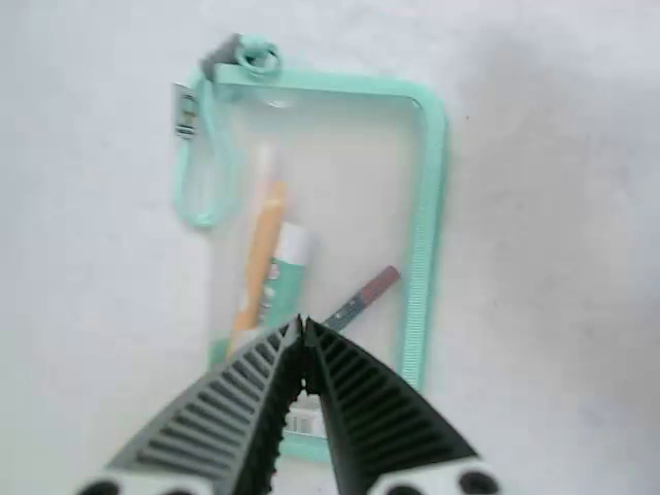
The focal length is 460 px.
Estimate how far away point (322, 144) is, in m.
0.285
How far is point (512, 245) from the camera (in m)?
0.264
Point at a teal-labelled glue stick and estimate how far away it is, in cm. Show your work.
Position in the image: (283, 286)
Opposite edges: (270, 273), (301, 280)
Span in pixels = √((301 - 270)² + (280 - 273)²) = 32 px
True span ≈ 2.0 cm
Distance = focal length × true span / span in pixels = 460 × 2.0 / 32 = 28.8 cm
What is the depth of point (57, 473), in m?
0.355
